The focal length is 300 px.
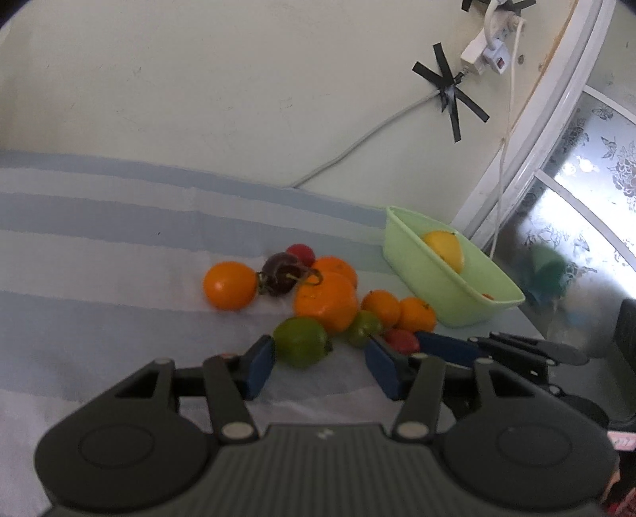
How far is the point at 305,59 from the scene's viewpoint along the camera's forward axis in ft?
0.967

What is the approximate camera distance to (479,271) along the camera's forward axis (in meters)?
0.380

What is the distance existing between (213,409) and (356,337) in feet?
0.437

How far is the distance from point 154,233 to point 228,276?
0.291 feet

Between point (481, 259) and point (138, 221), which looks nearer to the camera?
point (138, 221)

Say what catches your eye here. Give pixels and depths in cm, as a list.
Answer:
- bigger green fruit [301, 347]: 15.2 cm

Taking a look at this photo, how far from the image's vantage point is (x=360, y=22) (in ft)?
0.904

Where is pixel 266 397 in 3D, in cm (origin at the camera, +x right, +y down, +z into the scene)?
(-3.0, 6.4, 14.1)

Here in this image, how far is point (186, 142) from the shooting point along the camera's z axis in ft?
1.017

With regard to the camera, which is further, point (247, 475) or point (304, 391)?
point (304, 391)

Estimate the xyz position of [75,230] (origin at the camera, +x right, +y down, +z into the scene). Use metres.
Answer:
(-0.181, -0.031, 0.157)

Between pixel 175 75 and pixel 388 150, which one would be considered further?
pixel 388 150

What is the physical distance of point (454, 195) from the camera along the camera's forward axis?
1.970ft

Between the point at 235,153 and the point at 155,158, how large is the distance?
0.347ft

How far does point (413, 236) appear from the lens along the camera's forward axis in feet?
0.934

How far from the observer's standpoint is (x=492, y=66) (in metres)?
0.330

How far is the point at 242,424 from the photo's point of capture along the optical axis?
6.3 cm

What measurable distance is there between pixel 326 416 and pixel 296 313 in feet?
0.216
